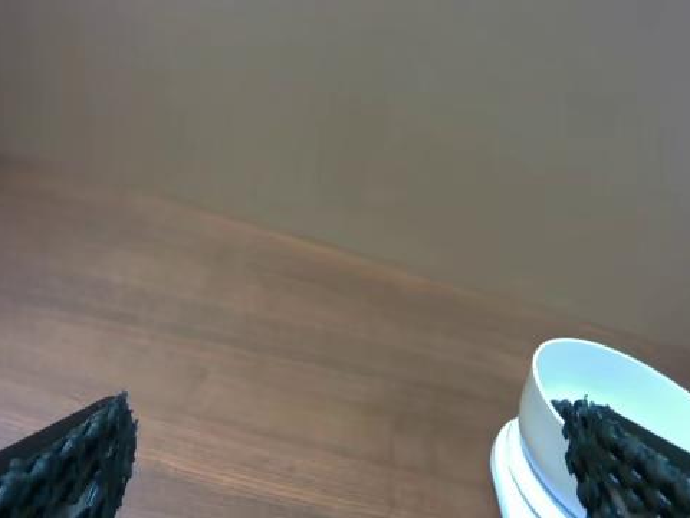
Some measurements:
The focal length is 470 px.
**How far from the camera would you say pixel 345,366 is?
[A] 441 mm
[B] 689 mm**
A

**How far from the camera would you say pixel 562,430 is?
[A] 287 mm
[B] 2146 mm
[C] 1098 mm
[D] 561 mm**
A

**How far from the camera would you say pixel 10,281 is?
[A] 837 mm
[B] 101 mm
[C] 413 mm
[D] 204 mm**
C

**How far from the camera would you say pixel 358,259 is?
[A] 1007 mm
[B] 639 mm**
B

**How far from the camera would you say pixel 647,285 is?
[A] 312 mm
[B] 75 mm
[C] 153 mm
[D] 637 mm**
D

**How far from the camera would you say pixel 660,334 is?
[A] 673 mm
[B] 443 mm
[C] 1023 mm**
A

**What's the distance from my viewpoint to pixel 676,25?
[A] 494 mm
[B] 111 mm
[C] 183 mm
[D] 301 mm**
A

